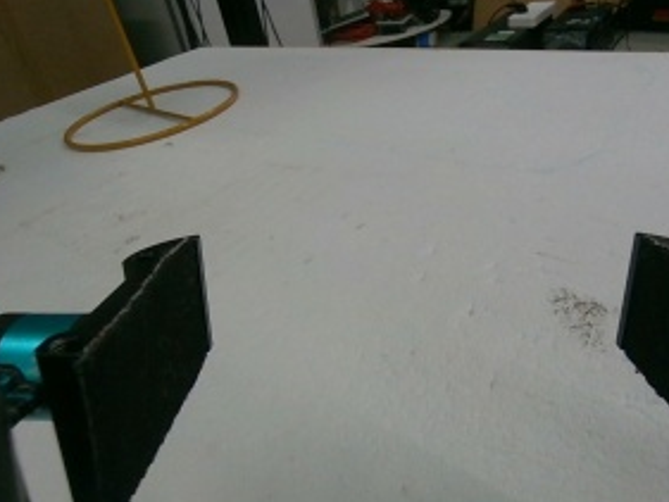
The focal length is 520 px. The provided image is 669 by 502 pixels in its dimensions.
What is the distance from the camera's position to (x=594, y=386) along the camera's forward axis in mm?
153

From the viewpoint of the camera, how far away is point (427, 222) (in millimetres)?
245

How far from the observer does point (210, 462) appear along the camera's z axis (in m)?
0.161

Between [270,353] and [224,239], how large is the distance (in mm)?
94

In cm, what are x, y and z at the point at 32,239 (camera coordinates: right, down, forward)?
(-18.2, -0.7, 31.8)

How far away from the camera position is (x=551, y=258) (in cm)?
20.5

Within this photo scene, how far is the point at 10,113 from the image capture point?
1.735 metres

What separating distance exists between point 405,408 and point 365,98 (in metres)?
0.296

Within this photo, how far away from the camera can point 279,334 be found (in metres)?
0.203

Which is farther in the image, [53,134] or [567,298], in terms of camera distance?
[53,134]

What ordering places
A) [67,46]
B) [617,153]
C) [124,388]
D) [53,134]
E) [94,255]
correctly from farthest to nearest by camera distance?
[67,46], [53,134], [94,255], [617,153], [124,388]

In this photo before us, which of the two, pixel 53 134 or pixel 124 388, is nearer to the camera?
pixel 124 388

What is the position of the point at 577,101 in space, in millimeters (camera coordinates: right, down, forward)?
(157, -97, 323)

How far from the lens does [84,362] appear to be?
0.064 meters

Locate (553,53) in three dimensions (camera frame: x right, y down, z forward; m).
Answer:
(0.177, -0.160, 0.406)

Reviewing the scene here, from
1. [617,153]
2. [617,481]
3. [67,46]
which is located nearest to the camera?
[617,481]

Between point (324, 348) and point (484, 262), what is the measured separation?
75 millimetres

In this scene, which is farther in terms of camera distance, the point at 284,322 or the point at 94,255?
the point at 94,255

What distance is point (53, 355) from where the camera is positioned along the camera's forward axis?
0.207ft

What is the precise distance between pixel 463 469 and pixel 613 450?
0.132 ft

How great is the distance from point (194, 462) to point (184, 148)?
28.1 cm

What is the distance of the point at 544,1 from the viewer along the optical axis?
2003 millimetres

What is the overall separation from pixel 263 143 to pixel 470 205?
0.175 m
